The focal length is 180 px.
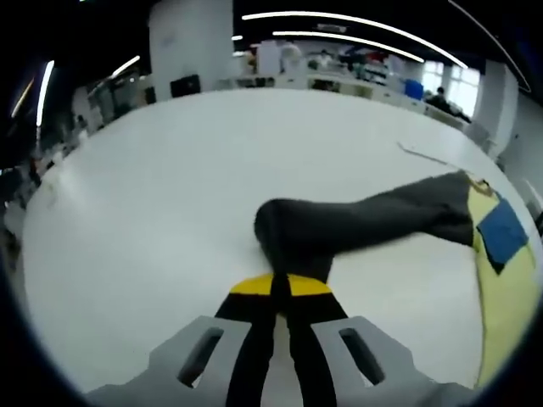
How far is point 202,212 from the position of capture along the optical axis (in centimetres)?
17.4

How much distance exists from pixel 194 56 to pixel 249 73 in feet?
2.680

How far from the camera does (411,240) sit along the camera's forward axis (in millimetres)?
140

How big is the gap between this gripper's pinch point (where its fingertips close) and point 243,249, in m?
0.034

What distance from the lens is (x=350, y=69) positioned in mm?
4227

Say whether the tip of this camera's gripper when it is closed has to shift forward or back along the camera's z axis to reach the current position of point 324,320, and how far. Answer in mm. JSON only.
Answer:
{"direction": "back", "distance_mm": 64}

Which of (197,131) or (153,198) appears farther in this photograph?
(197,131)

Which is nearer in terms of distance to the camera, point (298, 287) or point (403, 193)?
point (298, 287)

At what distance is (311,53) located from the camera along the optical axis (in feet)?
13.944

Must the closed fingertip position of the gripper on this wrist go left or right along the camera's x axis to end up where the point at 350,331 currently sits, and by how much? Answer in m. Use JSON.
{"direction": "right", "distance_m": 0.030}

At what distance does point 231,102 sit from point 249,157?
45.1 centimetres

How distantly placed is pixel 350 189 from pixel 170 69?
2.823 m

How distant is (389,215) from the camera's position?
0.150 metres

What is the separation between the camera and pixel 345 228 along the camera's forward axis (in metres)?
0.136

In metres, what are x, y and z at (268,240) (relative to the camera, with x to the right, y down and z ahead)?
(-0.007, 0.028, 0.119)

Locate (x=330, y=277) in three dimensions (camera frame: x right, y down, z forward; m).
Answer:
(0.039, 0.059, 0.122)

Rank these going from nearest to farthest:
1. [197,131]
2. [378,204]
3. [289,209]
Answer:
[289,209] → [378,204] → [197,131]

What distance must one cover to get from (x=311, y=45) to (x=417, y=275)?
647.7 cm

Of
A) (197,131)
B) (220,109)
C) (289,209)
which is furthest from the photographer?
(220,109)

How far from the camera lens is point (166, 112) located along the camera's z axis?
59.9 cm

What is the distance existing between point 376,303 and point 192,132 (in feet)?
1.421

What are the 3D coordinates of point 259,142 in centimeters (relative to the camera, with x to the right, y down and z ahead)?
(-3.2, -9.7, 29.4)

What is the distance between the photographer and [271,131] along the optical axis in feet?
1.089

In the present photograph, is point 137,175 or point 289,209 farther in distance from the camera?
point 137,175

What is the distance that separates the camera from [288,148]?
27.3 centimetres

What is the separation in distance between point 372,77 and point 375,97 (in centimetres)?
372.9

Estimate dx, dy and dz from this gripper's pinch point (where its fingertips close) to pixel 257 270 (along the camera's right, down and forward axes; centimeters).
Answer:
(-1.3, 0.4, 0.4)
